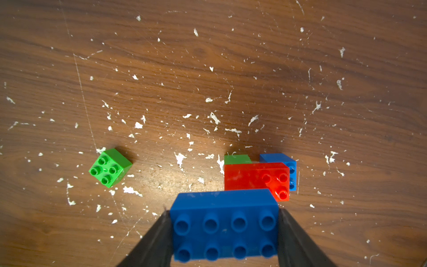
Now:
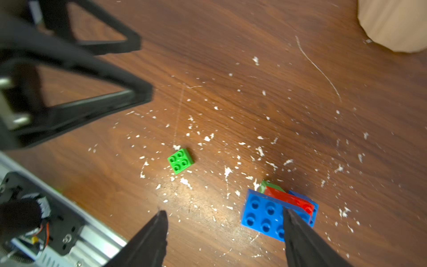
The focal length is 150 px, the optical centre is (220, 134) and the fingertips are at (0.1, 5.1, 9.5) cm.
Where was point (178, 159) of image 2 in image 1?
[103, 168]
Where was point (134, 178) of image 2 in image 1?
[62, 209]
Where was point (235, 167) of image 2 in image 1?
[188, 149]
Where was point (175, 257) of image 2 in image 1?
out of view
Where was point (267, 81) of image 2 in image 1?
[195, 11]
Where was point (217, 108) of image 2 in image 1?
[137, 76]
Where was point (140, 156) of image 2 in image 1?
[58, 179]
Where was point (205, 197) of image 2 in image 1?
[163, 199]
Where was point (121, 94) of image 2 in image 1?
out of view
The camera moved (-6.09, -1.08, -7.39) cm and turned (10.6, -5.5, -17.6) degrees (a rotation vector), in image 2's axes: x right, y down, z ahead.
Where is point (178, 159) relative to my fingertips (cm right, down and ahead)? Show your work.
Same point in image 1: (103, 168)
Lens distortion: small
Without the rotation = (103, 168) rotated by (-10.6, 5.5, 17.6) degrees = (112, 160)
Shift in x = 112 - 178 = -66 px
Pixels from centre = 112 - 220 = -108 px
Depth = (focal length × move right - pixels from centre × move ahead) / shift = (150 × (-6.09) - (-108) × (-7.39)) / (-66) = (-913.5 - 798.12) / (-66) = -1711.62 / (-66) = 25.9 cm
Right of the camera ≈ -7.3 cm
Down from the camera ≈ 4.1 cm
From the fingertips = (right, down, depth) - fingertips = (-7.3, 4.1, 25.9) - (0.1, 5.1, 9.5) = (-7.4, -1.0, 16.4) cm
Would the fingertips close on that exact spot? no
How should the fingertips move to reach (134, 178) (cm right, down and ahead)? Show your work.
Same point in image 1: (62, 209)
Lens distortion: small
Without the rotation = (62, 209) rotated by (-10.6, 5.5, 17.6) degrees = (61, 186)
Shift in x = 61 - 134 = -73 px
Pixels from centre = 61 - 220 = -159 px
Depth = (focal length × move right - pixels from centre × move ahead) / shift = (150 × (-6.09) - (-159) × (-7.39)) / (-73) = (-913.5 - 1175.01) / (-73) = -2088.51 / (-73) = 28.6 cm
Right of the camera ≈ -16.4 cm
Down from the camera ≈ 7.9 cm
From the fingertips = (right, down, depth) - fingertips = (-16.4, 7.9, 28.6) - (0.1, 5.1, 9.5) = (-16.5, 2.8, 19.1) cm
Would the fingertips close on that exact spot? no
